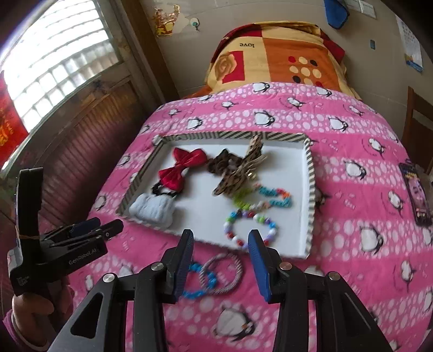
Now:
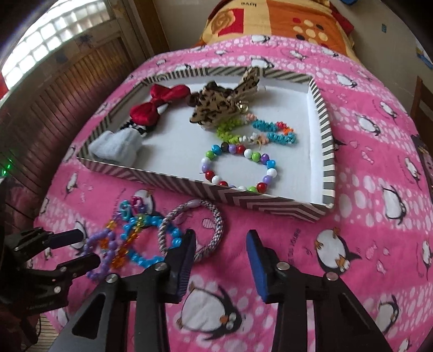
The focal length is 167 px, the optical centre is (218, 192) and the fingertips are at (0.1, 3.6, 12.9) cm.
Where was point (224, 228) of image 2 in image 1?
[242, 270]
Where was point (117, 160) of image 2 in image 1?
[159, 223]
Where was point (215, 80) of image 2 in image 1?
[227, 145]
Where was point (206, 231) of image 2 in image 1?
[231, 272]
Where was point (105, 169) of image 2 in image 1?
[146, 225]
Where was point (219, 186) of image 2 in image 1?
[238, 246]
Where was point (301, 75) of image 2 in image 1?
[297, 135]
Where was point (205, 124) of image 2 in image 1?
[224, 194]
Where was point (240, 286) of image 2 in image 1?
[254, 305]
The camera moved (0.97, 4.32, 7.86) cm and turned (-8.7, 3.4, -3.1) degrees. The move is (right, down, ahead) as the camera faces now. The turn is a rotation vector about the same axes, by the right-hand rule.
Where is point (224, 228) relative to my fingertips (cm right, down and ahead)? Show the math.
Match in image 1: (242, 270)
Lens distortion: too large to triangulate
Estimated depth: about 14.2 cm
Right of the camera = (x - centre x) * depth / focal length = (224 - 218) * 14.2 / 167 = 0.5 cm
Down from the camera = (y - centre y) * depth / focal length = (228 - 192) * 14.2 / 167 = 3.1 cm
From the fingertips = (right, down, depth) - fingertips = (0.5, 3.1, 14.2) - (0.1, 3.6, 12.9) = (0.4, -0.5, 1.3) cm
Between the fingers? maybe
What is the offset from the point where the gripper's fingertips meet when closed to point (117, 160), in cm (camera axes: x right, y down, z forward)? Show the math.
Match in image 1: (159, 223)
Lens distortion: too large to triangulate
Estimated depth: about 16.7 cm
Right of the camera: about -11.7 cm
Down from the camera: about -3.7 cm
From the fingertips = (right, down, depth) - fingertips = (-11.7, -3.7, 16.7) - (0.1, 3.6, 12.9) = (-11.8, -7.3, 3.8) cm
Between the fingers? no
